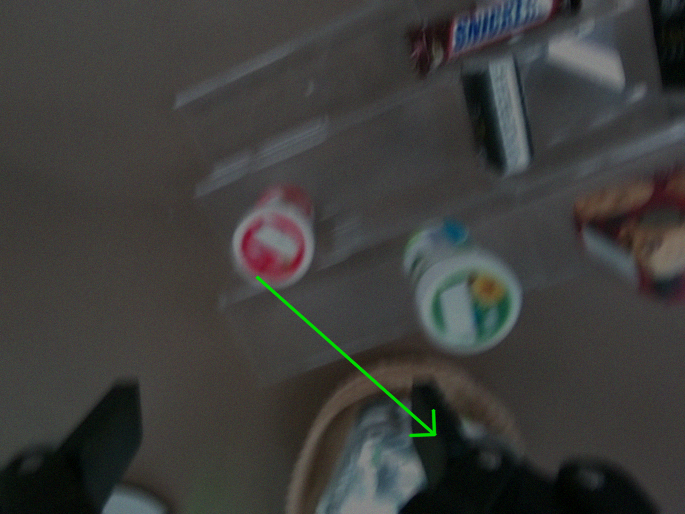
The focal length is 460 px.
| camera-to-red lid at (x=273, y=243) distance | 31.2 cm |
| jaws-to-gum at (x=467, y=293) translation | 9.7 cm to the right, 0.4 cm up and 9.8 cm forward |
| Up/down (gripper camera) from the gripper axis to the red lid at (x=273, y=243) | Up |
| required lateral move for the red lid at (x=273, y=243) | Left |
